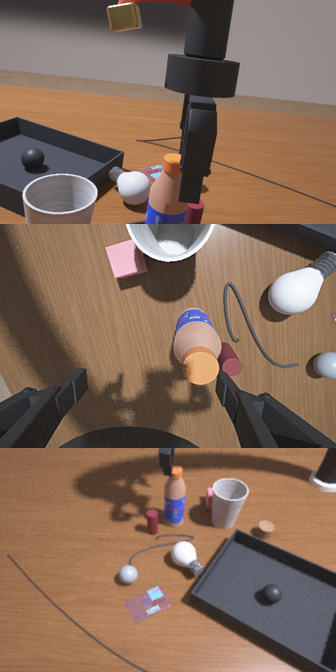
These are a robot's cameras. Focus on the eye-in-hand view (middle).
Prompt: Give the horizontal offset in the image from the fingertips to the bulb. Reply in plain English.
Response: 17.2 cm right, approximately.

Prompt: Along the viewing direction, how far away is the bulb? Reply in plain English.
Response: Looks like 22.1 cm.

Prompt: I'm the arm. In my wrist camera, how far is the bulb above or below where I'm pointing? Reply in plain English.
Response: I'd say 7.7 cm up.

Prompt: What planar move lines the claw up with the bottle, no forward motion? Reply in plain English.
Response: Needs 4.2 cm right and 3.1 cm up to point at the bottle.

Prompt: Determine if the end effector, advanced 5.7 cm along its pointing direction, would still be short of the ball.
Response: Yes.

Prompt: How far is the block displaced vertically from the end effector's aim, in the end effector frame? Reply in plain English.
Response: I'd say 10.8 cm up.

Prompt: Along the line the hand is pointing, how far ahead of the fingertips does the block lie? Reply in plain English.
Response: Around 11.6 cm forward.

